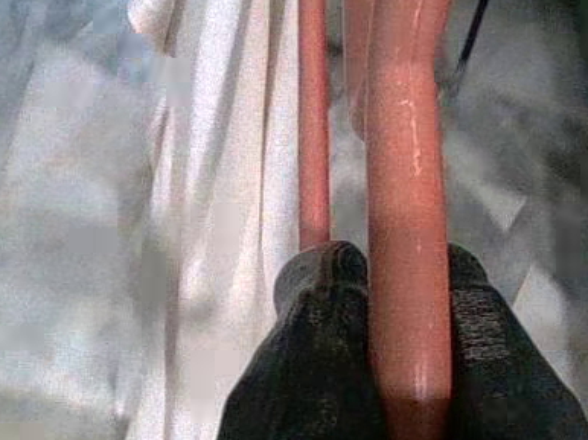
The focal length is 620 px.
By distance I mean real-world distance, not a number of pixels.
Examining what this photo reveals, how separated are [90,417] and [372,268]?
0.763 metres

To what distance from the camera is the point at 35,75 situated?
1.108m

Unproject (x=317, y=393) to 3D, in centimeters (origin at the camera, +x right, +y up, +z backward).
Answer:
(0.2, -1.7, -6.0)

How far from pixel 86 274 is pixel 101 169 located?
7.80 inches

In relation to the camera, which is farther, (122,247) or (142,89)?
(142,89)

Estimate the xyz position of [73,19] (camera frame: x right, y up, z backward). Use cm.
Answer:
(-41.2, 37.6, -122.0)

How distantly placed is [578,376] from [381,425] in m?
0.949

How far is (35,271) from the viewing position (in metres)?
0.872

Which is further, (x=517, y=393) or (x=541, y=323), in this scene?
(x=541, y=323)

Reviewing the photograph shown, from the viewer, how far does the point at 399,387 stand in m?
0.063

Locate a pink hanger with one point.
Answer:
(405,140)

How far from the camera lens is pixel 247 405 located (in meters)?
0.061

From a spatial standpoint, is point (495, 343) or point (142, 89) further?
point (142, 89)

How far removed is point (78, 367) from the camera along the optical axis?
2.586ft

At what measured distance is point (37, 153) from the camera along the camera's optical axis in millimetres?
1001

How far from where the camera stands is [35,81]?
1.097m

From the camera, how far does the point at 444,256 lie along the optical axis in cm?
7.0

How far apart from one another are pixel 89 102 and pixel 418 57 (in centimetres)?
108.7
